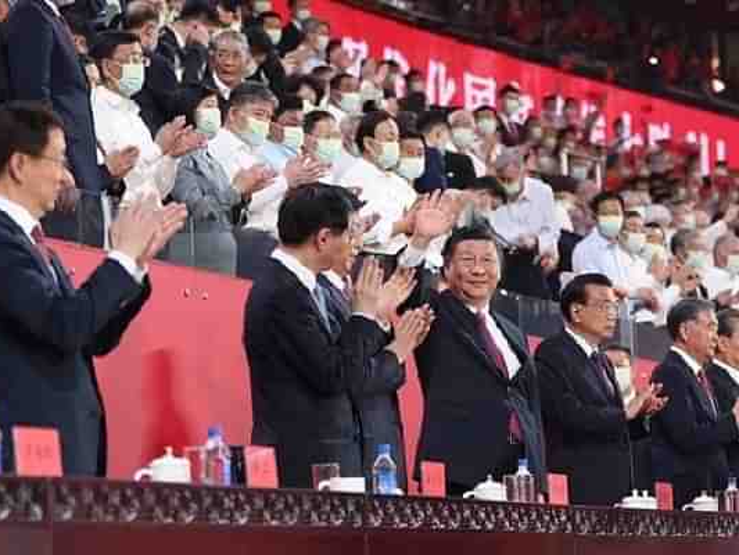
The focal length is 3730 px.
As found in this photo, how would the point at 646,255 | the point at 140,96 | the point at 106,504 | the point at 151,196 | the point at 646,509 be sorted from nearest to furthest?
the point at 106,504 → the point at 151,196 → the point at 646,509 → the point at 140,96 → the point at 646,255

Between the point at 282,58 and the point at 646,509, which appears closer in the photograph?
the point at 646,509

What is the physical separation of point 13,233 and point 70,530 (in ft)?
3.75

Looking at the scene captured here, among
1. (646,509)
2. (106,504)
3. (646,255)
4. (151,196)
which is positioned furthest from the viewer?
(646,255)

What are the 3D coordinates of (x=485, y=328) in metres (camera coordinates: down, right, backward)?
(0.14, 0.32, -10.09)

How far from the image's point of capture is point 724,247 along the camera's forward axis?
884 inches

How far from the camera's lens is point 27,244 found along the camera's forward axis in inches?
274

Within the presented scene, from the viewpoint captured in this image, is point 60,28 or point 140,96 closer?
point 60,28

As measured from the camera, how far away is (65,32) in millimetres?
9675

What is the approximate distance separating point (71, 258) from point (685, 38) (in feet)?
83.7

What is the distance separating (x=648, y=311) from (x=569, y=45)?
14321mm

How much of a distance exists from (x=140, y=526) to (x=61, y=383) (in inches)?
33.9

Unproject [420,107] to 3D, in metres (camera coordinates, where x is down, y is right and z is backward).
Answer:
(-0.98, 0.30, -21.50)

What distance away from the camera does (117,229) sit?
7.09 meters

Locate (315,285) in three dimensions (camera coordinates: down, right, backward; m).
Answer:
(0.02, -0.13, -8.74)

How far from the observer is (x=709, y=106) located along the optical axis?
109 feet

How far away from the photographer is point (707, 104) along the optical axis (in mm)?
33205

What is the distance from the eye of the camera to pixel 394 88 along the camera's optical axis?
22.6 meters

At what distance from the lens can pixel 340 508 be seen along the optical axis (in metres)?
7.10

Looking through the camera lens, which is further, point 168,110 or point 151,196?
point 168,110

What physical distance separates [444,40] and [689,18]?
840 cm

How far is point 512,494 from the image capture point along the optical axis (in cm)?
900

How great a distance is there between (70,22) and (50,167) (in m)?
6.87
